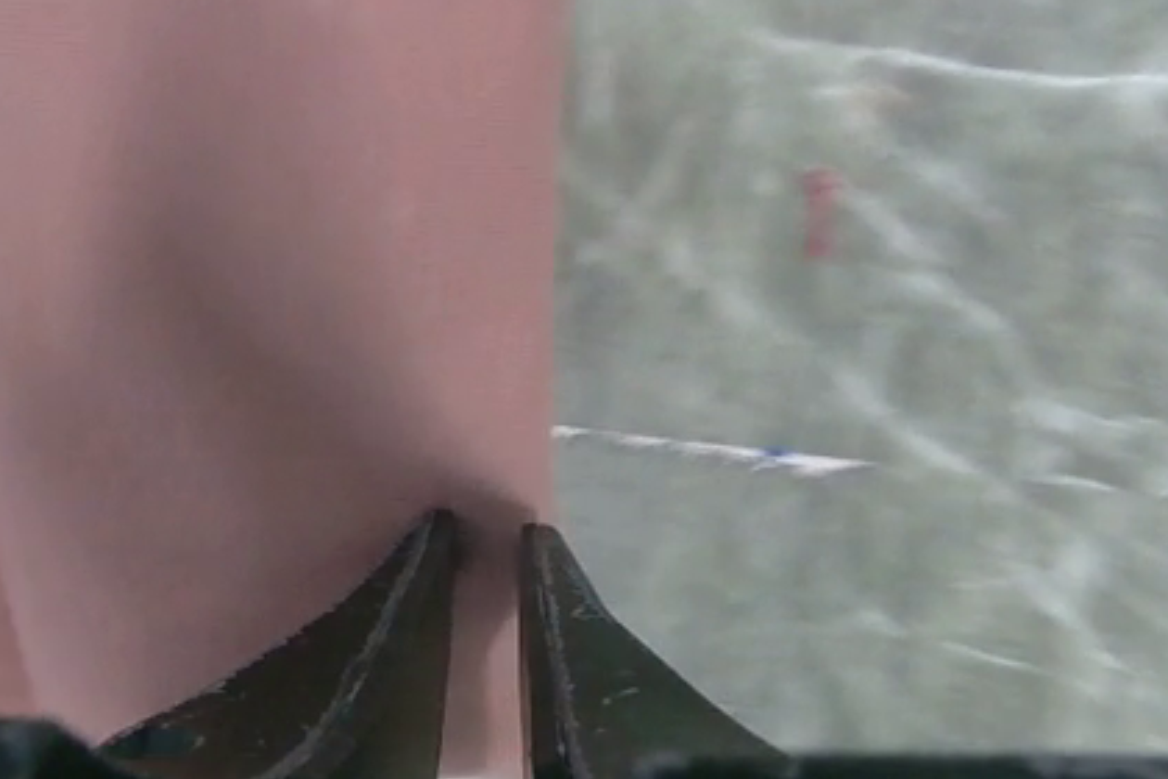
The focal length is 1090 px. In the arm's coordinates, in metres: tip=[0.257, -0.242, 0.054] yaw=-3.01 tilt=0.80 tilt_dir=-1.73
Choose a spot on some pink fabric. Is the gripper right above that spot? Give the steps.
Pink fabric: pixel (101, 90)
Where the gripper would land: (467, 531)
Offset right in the image ≈ -0.049 m
Offset up in the image ≈ 0.061 m
Image right, in the arm's axes = (cos(yaw), sin(yaw)) = (cos(-3.01), sin(-3.01)) = (-0.991, -0.131)
Image up, in the arm's axes = (-sin(yaw), cos(yaw)) = (0.131, -0.991)
Move = offset right × image right + offset up × image up = -0.049 × (-0.991, -0.131) + 0.061 × (0.131, -0.991) = (0.057, -0.054) m
Goal = tip + move = (0.257, -0.242) + (0.057, -0.054) = (0.314, -0.296) m
Distance to move = √(0.057² + (-0.054)²) = 0.079 m
Lined up (within 0.02 m)? 0.079 ≥ 0.02, so no
